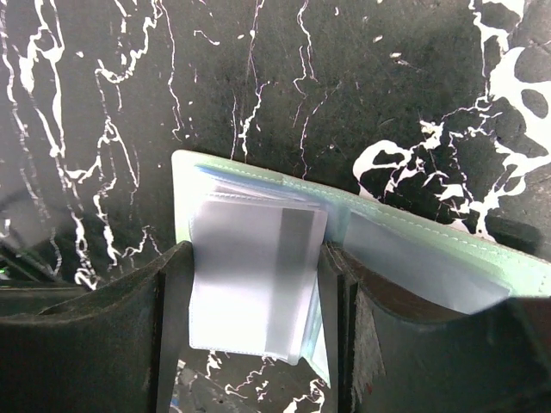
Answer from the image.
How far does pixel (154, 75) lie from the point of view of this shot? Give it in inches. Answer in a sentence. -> From where the picture was taken, pixel (154, 75) is about 6 in away.
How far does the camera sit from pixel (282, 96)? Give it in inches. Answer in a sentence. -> Pixel (282, 96) lies at roughly 5 in from the camera.
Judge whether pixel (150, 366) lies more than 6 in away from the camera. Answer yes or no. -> no
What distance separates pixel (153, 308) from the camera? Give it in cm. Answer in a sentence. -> Measured from the camera, pixel (153, 308) is 9 cm away.
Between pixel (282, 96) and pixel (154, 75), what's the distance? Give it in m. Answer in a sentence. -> Pixel (282, 96) and pixel (154, 75) are 0.07 m apart.
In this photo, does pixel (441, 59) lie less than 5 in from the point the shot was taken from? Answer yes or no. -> yes
